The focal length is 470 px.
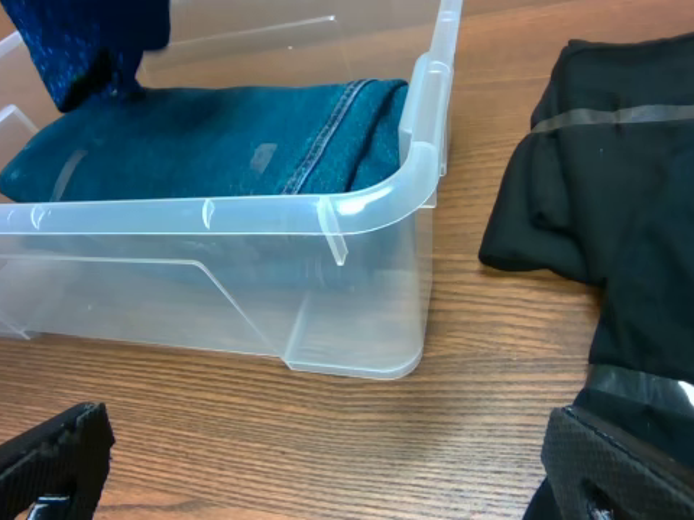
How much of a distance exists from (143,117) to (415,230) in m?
0.272

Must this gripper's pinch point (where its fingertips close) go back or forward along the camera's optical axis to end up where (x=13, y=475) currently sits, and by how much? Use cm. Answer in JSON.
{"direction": "back", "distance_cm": 2.9}

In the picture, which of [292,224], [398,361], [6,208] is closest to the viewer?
[292,224]

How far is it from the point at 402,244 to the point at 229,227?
0.199 feet

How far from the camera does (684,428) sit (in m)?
0.190

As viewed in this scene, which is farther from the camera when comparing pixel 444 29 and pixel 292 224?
pixel 444 29

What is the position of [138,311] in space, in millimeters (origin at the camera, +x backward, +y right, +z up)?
(-251, -114, -28)

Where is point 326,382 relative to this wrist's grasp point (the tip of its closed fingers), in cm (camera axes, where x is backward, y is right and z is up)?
(-16.3, -0.7, -3.3)

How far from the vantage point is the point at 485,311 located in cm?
26.8

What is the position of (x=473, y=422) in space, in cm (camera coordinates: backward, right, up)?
(-22.7, 6.0, -7.8)

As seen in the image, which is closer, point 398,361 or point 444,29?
point 444,29

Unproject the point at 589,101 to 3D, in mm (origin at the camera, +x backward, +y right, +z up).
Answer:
(-314, 159, 105)

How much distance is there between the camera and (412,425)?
23.2 centimetres

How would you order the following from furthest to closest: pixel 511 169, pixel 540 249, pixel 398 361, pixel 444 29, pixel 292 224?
pixel 511 169 > pixel 540 249 > pixel 398 361 > pixel 444 29 > pixel 292 224

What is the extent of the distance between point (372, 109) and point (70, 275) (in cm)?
19.9

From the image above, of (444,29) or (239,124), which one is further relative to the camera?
(239,124)

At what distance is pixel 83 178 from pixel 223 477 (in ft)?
0.724

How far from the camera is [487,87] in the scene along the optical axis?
43.0 centimetres

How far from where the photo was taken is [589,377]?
218 mm

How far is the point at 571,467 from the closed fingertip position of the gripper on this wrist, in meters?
0.046

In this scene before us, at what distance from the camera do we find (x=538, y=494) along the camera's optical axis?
199 millimetres

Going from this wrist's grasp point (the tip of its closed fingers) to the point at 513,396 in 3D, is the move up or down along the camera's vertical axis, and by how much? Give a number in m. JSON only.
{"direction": "down", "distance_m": 0.032}

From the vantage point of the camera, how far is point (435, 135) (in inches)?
6.40

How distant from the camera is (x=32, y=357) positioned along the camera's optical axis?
0.317 m

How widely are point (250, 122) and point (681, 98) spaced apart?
271mm

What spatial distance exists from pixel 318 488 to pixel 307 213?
14.2 centimetres

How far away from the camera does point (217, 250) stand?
0.586 feet
